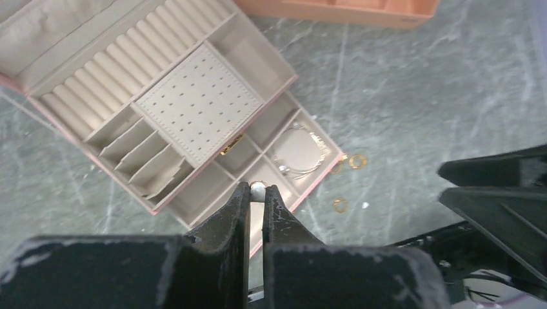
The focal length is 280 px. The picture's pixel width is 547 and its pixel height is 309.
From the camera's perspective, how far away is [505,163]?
21.2 cm

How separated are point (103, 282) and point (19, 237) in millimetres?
421

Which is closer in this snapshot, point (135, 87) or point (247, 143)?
point (135, 87)

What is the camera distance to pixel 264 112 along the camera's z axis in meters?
0.394

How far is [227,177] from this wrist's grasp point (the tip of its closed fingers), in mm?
234

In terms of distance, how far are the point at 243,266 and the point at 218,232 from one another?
12mm

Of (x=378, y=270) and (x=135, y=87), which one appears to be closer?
(x=378, y=270)

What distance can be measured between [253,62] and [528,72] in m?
0.538

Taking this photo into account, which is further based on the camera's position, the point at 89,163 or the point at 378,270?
the point at 89,163

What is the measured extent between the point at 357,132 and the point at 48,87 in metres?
0.393

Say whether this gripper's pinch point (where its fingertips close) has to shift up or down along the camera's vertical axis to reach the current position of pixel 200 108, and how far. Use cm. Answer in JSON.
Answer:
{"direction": "up", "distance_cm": 7.1}

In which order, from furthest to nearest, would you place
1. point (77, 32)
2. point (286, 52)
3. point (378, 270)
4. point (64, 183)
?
point (286, 52)
point (64, 183)
point (77, 32)
point (378, 270)

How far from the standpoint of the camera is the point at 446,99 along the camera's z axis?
47.8cm

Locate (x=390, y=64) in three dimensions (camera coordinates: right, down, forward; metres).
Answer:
(0.193, -0.151, 0.455)

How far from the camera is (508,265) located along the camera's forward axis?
0.412 meters

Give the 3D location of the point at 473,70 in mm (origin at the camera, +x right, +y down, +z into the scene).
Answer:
(359, -154, 494)

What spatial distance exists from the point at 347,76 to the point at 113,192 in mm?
373

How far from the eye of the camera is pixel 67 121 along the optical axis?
28.2 cm

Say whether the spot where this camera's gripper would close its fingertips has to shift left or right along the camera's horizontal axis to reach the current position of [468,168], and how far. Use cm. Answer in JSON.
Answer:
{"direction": "right", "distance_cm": 16.6}

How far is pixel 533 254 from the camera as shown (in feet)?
0.603

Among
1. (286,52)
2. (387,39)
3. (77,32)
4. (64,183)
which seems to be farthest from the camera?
(387,39)

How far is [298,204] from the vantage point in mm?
378

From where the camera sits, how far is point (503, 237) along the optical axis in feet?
0.624

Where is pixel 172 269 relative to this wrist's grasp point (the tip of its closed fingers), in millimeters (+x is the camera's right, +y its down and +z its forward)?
(-6, -4, -116)

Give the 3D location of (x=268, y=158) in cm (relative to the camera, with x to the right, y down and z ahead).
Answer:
(-0.6, 0.3, 37.0)

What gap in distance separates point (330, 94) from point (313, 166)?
0.375 ft

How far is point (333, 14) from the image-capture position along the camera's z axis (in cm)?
40.9
